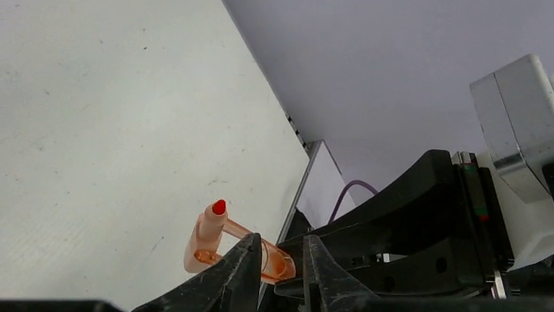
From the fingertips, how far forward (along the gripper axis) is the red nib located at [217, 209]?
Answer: Approximately 1.3 in.
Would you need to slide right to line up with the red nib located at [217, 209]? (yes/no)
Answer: No
